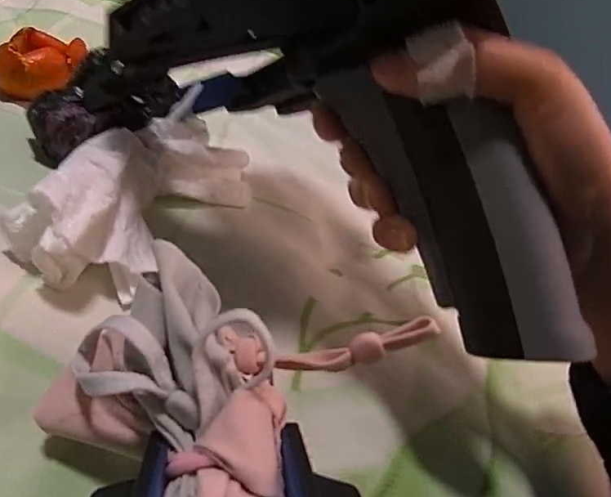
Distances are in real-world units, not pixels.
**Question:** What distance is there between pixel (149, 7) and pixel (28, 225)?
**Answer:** Approx. 89 millimeters.

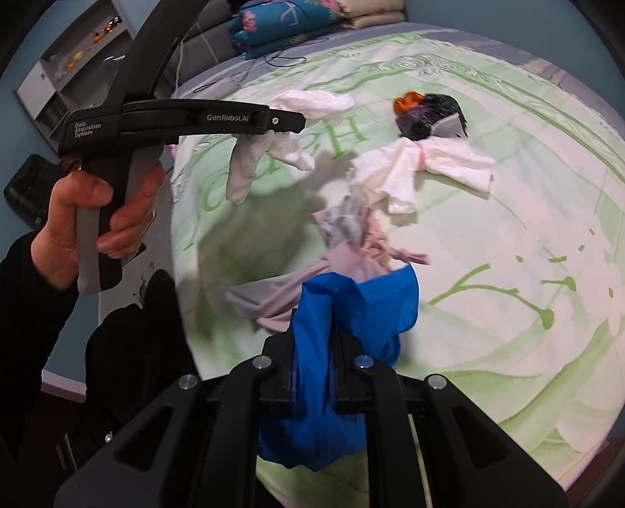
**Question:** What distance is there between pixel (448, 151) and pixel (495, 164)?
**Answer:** Approx. 75 millimeters.

